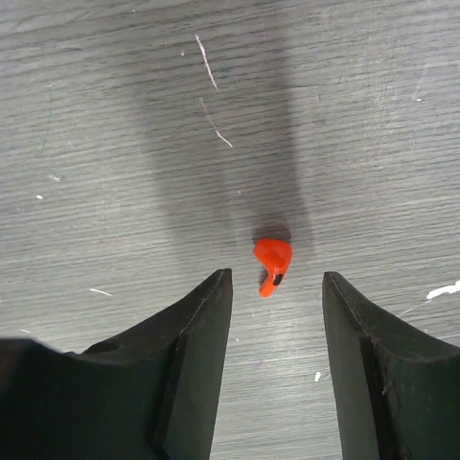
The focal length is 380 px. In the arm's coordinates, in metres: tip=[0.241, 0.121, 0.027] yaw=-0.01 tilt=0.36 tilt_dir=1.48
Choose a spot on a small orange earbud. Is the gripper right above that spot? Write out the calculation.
Small orange earbud: pixel (273, 253)
Where the gripper would land: (276, 262)
Offset right in the image ≈ -0.001 m
Offset up in the image ≈ 0.004 m
Image right, in the arm's axes = (cos(yaw), sin(yaw)) = (cos(-0.01), sin(-0.01)) = (1.000, -0.010)
Image up, in the arm's axes = (-sin(yaw), cos(yaw)) = (0.010, 1.000)
Move = offset right × image right + offset up × image up = -0.001 × (1.000, -0.010) + 0.004 × (0.010, 1.000) = (-0.001, 0.004) m
Goal = tip + move = (0.241, 0.121) + (-0.001, 0.004) = (0.240, 0.125) m
Distance to move = √((-0.001)² + 0.004²) = 0.004 m
Lined up (within 0.02 m)? 0.004 < 0.02, so yes
